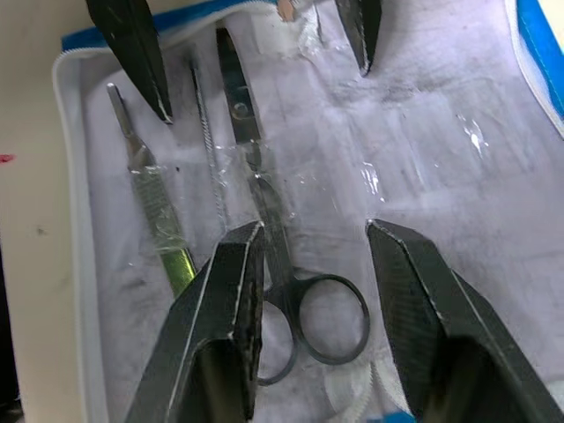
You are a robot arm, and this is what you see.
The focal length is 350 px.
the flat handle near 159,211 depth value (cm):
11.9
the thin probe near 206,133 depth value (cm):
12.6
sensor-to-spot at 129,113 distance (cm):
12.9
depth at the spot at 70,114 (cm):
13.2
